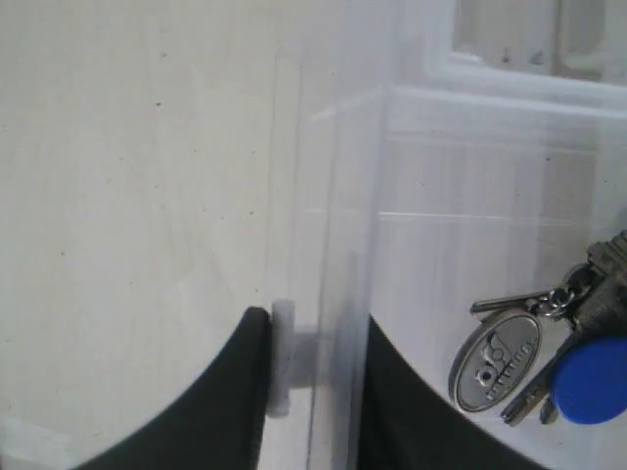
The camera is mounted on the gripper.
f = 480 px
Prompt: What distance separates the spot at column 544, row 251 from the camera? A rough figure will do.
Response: About 31 cm.

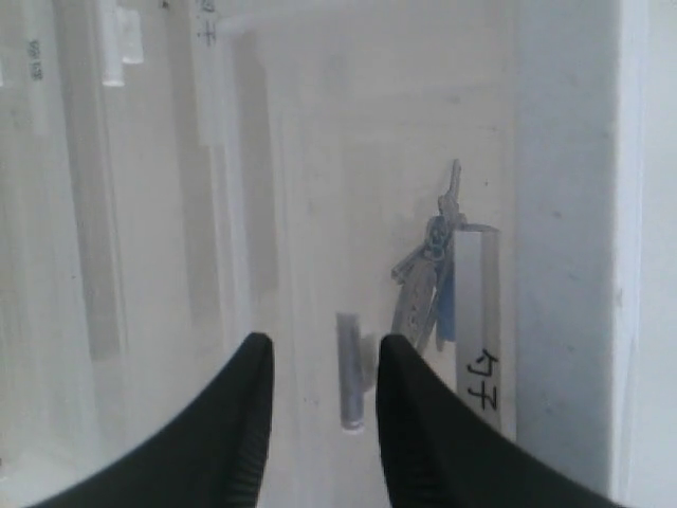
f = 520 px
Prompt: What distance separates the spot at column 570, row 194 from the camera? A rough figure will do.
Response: About 9 cm.

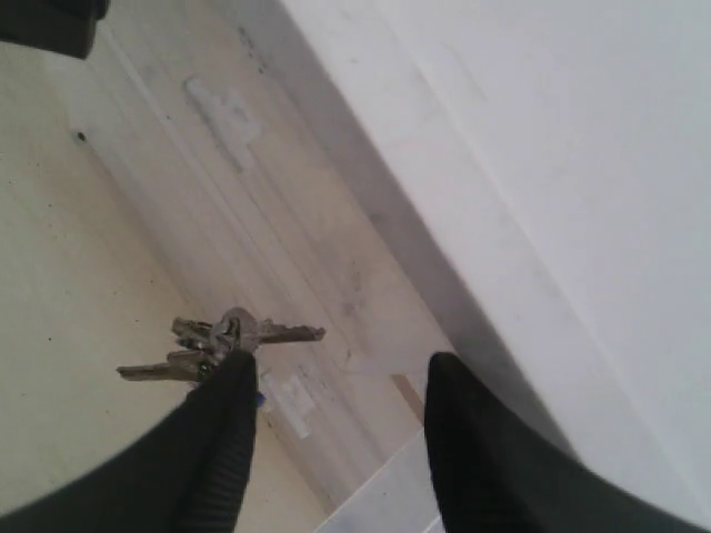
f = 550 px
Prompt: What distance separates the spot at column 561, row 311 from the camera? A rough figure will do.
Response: About 11 cm.

